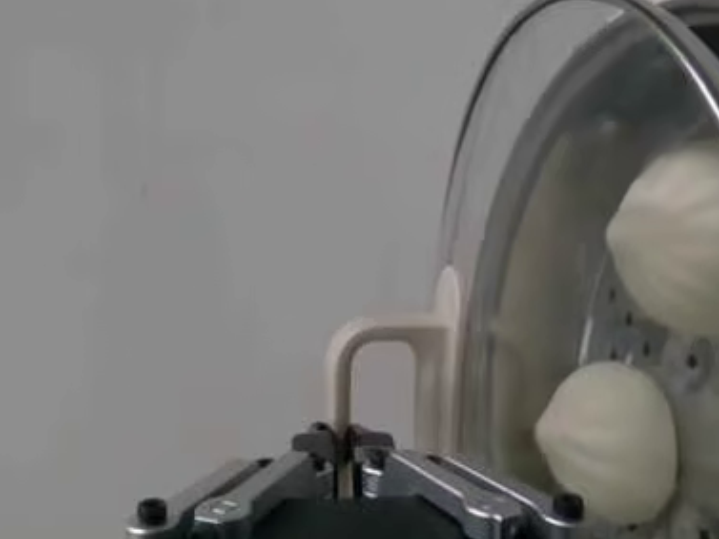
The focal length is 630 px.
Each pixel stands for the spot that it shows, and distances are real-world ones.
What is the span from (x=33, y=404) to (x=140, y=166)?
21.5 centimetres

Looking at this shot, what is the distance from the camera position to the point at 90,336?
0.497 m

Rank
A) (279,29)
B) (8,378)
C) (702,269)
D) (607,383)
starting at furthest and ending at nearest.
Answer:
(279,29) → (8,378) → (607,383) → (702,269)

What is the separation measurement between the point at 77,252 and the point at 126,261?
41 mm

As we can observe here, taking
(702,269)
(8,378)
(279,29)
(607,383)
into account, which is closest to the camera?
(702,269)

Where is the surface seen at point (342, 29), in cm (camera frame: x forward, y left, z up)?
(55.6, 1.7, 21.0)

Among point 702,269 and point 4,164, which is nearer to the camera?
point 702,269

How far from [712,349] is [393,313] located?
28.8 cm

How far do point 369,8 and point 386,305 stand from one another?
0.859ft

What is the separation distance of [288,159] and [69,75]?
196 mm

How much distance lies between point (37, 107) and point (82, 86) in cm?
4.1

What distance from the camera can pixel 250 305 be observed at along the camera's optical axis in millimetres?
522

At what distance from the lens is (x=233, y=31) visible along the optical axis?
539 millimetres

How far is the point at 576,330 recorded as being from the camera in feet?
1.239

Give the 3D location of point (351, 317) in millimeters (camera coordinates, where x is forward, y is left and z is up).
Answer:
(536, 8, -41)

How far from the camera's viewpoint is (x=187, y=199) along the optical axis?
1.706 ft

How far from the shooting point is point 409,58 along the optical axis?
0.563 m

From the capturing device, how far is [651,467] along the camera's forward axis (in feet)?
0.938

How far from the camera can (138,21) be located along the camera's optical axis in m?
0.523

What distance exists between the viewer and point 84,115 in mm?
509

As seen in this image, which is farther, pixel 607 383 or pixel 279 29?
pixel 279 29

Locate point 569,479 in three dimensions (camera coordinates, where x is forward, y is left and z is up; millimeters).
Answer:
(306, -100, -101)

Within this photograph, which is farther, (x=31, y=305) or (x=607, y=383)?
(x=31, y=305)
